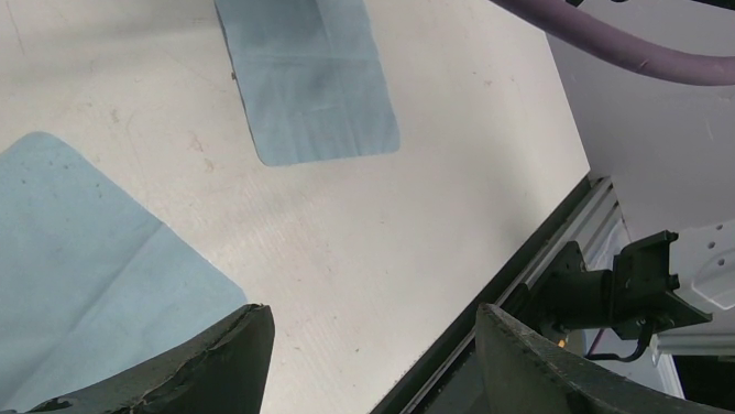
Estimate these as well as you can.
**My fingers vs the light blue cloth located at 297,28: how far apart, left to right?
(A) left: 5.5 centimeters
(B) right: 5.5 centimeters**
(A)

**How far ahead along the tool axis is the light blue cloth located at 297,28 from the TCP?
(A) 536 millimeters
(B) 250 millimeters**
(B)

